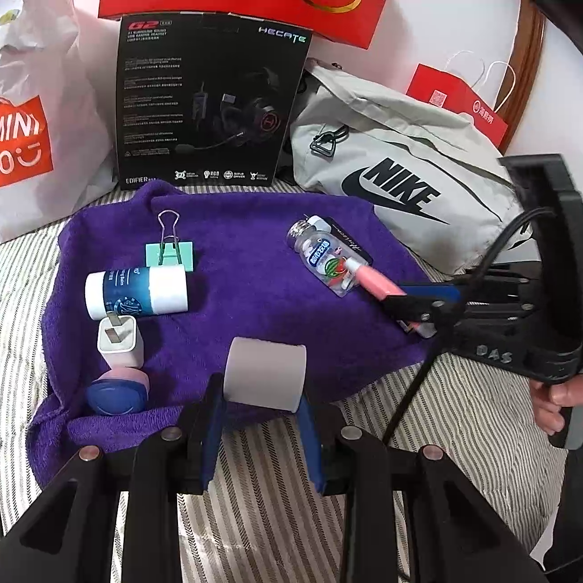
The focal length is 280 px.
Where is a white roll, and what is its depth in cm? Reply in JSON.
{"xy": [265, 375], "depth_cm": 10.6}
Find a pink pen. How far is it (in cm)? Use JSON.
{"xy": [374, 283], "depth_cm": 19.9}
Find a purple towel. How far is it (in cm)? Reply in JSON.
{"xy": [246, 287], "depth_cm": 23.7}
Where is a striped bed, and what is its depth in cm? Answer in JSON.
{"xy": [273, 511], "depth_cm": 14.0}
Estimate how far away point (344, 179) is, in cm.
31.8
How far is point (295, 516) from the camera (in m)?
0.139
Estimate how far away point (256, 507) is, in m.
0.140
